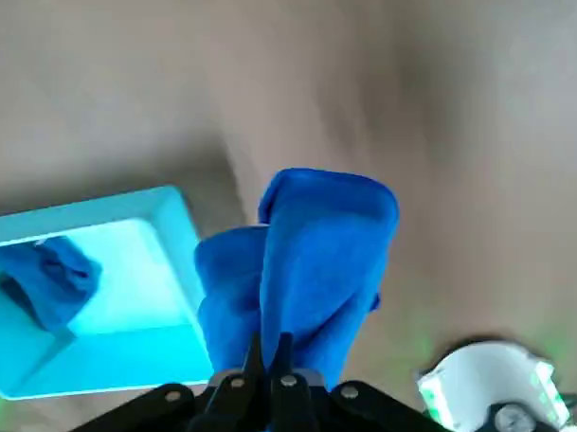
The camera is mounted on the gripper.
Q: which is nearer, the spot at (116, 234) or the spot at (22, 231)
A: the spot at (22, 231)
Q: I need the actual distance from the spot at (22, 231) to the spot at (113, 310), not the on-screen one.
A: 20.6 cm
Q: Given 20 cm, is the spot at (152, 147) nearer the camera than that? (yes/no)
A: no
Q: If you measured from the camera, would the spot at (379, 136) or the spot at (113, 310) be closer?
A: the spot at (379, 136)
